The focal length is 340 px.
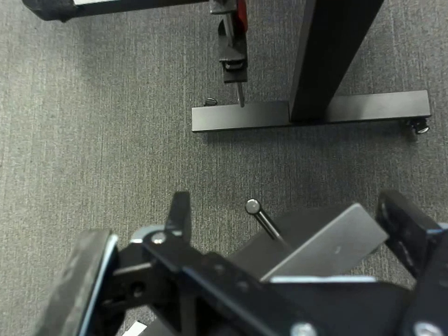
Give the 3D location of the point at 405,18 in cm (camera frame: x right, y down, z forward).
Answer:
(51.9, -42.9, 98.1)

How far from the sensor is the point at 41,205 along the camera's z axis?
1.077 metres

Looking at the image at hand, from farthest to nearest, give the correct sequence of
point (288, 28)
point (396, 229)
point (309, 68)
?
1. point (288, 28)
2. point (309, 68)
3. point (396, 229)

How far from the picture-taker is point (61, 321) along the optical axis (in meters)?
0.080

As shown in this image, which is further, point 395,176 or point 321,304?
point 395,176

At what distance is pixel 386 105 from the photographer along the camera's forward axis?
0.888 m

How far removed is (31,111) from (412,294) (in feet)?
4.121

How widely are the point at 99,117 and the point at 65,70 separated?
205 millimetres

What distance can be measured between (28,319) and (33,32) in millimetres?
926

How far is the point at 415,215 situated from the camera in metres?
0.133

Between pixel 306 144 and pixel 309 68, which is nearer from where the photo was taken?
pixel 309 68

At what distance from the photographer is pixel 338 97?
2.975 feet

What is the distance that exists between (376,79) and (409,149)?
0.217m

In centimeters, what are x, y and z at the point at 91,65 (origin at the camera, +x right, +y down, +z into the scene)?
(-42.8, -33.2, 111.3)

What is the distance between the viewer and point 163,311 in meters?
0.112

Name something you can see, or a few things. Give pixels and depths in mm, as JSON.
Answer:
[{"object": "black linkage", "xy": [228, 285], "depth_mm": 86}]

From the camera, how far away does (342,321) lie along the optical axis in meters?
0.082

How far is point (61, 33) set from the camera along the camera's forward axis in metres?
1.146
